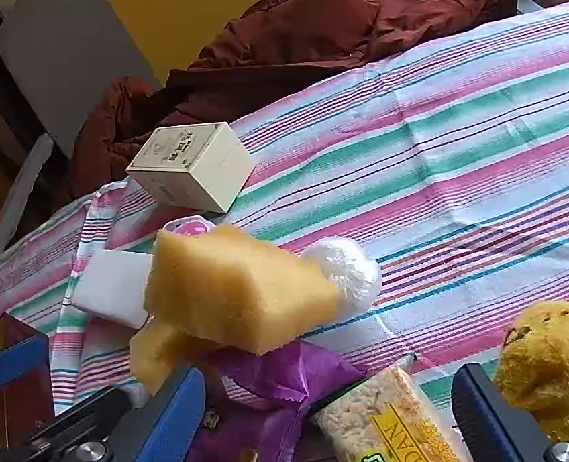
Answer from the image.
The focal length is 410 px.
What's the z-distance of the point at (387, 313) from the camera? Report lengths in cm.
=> About 21.4 centimeters from the camera.
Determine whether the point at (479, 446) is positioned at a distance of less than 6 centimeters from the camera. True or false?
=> false
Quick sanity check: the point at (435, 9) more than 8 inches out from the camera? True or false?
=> true
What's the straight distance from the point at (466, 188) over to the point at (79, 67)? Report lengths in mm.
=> Just about 973 millimeters.
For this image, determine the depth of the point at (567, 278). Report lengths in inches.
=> That's 6.8 inches.
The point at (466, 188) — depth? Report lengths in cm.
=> Roughly 23.4 centimeters.
